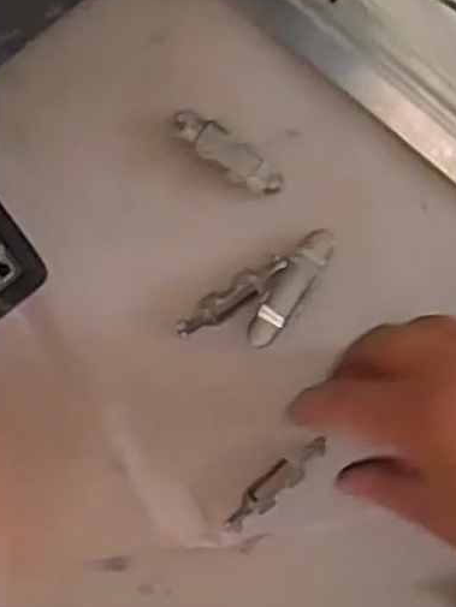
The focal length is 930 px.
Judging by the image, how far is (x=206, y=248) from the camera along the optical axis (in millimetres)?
441

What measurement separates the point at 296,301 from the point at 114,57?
14.5 centimetres

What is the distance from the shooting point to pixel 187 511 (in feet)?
1.420

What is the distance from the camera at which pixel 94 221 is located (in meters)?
0.442

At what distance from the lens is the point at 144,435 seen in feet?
1.439

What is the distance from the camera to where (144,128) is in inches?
17.53

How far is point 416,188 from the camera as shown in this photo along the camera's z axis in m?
0.436

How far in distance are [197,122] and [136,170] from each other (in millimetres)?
36

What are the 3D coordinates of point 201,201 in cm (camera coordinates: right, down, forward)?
(-1.3, -4.8, 44.3)

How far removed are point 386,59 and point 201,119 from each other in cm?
8.8

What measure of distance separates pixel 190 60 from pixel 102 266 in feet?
0.345

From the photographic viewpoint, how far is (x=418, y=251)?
17.11 inches

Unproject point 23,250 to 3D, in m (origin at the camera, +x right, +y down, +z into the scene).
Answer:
(-0.076, -0.020, 0.345)

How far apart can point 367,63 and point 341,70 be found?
12 mm

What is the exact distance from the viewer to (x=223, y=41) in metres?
0.448

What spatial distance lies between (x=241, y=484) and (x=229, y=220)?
0.124 meters

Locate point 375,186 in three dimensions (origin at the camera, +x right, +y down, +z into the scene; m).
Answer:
(0.067, -0.053, 0.437)

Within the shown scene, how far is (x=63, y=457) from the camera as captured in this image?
445 mm
